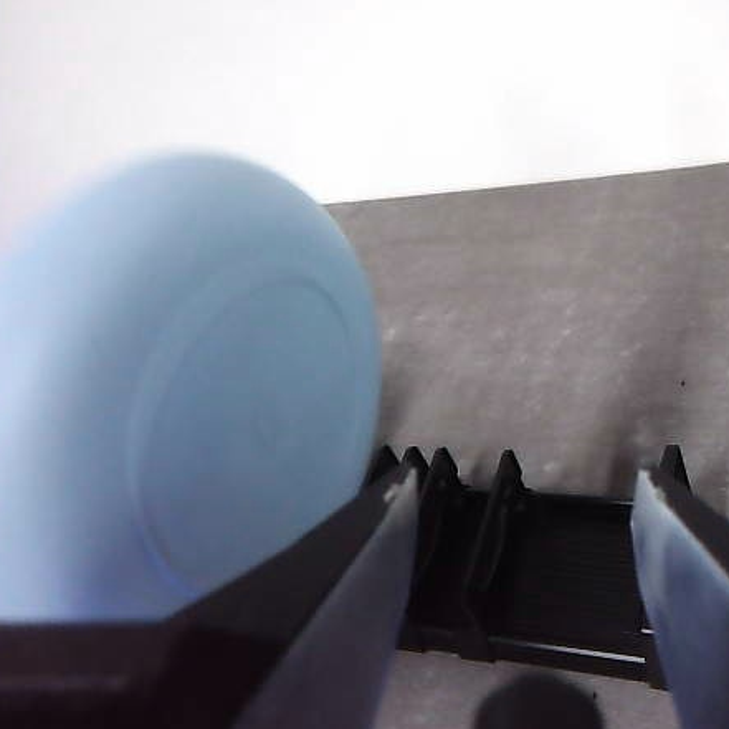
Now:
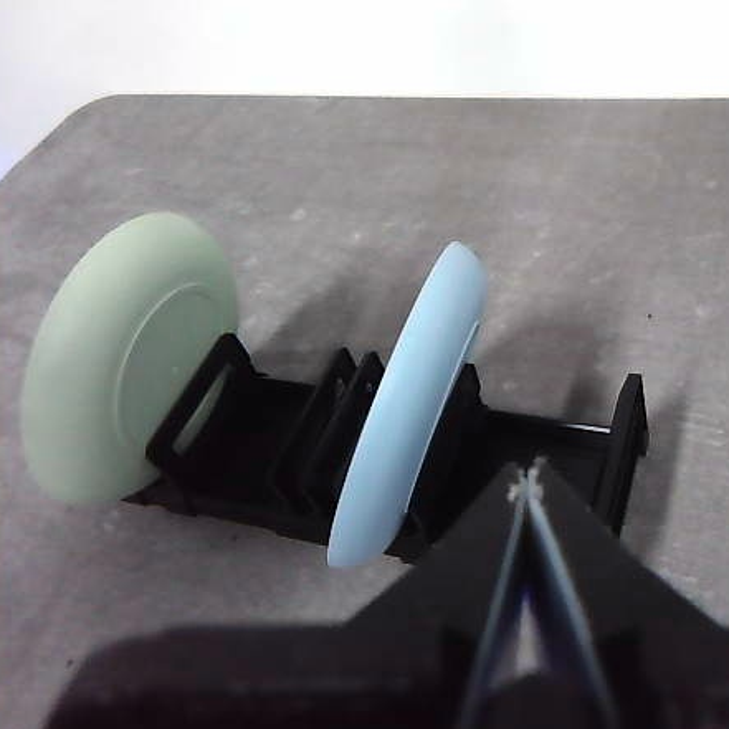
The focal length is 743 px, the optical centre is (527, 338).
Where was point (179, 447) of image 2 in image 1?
hidden
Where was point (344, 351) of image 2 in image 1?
[386, 448]
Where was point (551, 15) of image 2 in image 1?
[557, 105]
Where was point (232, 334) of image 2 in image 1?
hidden
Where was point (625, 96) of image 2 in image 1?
[637, 170]
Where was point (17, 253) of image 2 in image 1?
hidden
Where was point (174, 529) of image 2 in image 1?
hidden
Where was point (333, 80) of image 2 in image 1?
[358, 186]
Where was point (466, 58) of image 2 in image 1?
[481, 153]
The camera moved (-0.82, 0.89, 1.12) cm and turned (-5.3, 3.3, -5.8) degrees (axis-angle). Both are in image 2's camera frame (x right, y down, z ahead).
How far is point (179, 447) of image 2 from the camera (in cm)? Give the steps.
Same point in image 1: hidden, so can't triangulate
Depth by eye ≈ 53.3 cm
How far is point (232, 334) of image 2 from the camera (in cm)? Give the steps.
Same point in image 1: hidden, so can't triangulate
Depth by eye ≈ 55.0 cm
